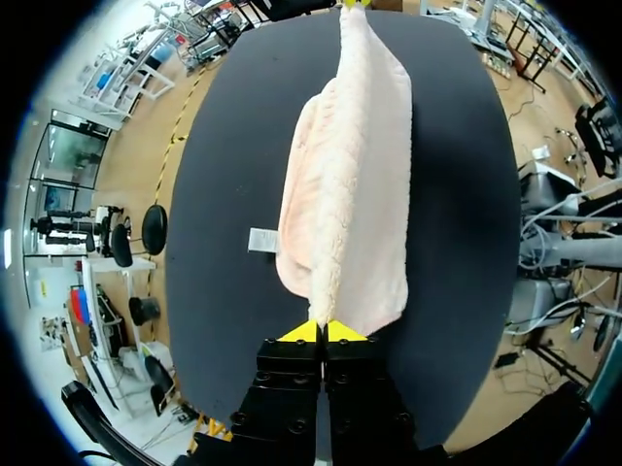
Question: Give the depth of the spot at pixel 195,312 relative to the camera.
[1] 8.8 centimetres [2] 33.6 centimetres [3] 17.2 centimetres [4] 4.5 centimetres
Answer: 2

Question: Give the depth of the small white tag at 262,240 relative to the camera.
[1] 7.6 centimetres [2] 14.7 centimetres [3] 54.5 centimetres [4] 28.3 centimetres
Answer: 4

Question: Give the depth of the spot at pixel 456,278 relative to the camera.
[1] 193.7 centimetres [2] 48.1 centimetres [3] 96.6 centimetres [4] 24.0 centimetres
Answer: 4

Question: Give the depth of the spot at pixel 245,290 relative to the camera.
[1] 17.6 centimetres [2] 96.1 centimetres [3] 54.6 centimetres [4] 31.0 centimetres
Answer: 4

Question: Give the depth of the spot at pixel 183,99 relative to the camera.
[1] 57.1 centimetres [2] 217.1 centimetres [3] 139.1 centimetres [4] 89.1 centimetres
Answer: 3

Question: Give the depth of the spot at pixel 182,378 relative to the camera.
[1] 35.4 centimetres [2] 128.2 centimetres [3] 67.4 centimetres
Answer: 1

